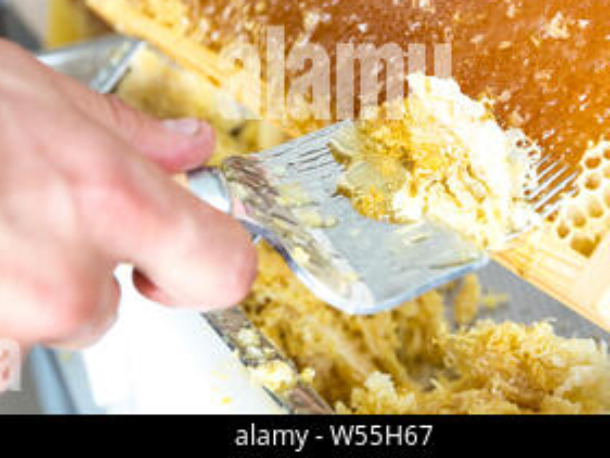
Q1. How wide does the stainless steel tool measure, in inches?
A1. 2.6in

